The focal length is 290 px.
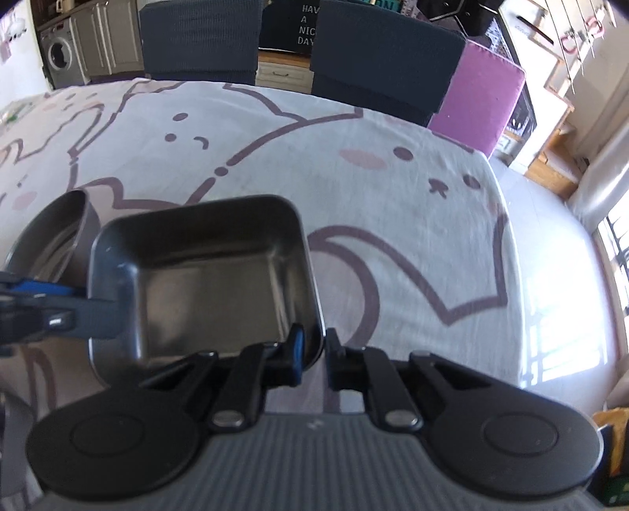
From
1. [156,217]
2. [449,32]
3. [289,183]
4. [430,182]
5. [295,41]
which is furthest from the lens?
[295,41]

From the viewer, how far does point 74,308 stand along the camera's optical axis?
0.360 ft

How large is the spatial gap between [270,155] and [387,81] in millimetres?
601

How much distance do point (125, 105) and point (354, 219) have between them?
1.264ft

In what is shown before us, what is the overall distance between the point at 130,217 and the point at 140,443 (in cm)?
14.4

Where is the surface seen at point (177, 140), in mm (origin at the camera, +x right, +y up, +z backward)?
(-157, 145, -287)

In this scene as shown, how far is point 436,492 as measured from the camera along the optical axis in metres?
0.036

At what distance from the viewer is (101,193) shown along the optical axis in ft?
0.789

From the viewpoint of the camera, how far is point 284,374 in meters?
0.090

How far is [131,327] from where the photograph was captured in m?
0.156

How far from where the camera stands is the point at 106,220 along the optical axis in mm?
225

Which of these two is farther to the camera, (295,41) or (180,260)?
(295,41)

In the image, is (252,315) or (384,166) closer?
(252,315)

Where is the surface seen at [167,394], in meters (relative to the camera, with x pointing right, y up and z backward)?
(-0.036, -0.032, -0.061)

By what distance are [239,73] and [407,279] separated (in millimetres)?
806

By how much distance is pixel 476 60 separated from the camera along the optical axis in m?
1.066

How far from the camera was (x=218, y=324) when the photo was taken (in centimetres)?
17.1

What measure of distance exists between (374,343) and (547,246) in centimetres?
183.9

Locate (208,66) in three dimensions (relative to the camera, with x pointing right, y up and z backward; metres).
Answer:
(-0.317, 0.597, -0.679)

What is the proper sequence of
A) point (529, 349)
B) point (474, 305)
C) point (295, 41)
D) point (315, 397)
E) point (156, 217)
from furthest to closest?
point (295, 41)
point (529, 349)
point (474, 305)
point (315, 397)
point (156, 217)

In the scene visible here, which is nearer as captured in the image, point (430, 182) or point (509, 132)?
point (430, 182)

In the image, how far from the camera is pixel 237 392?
0.220 feet

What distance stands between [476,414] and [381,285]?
6.73 inches
